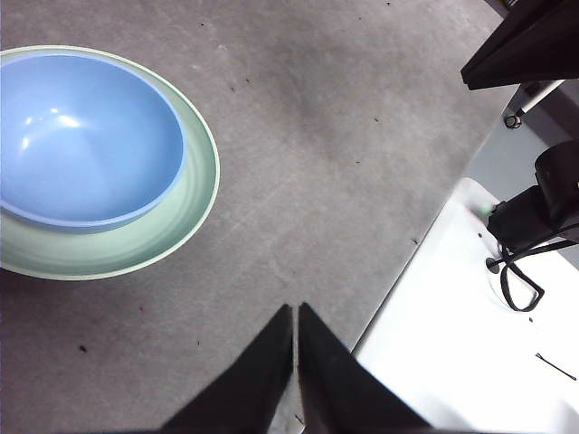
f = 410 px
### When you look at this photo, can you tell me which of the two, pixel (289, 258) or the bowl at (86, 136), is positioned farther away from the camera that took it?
pixel (289, 258)

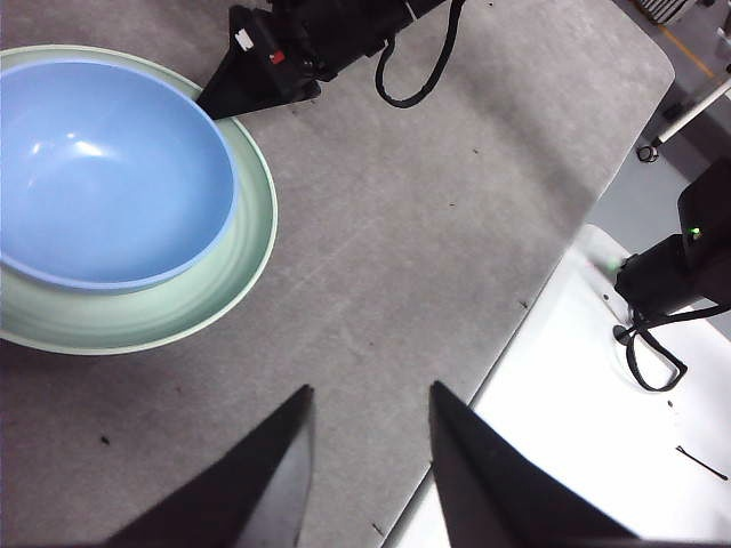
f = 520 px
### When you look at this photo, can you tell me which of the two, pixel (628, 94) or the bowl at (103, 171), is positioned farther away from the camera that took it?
pixel (628, 94)

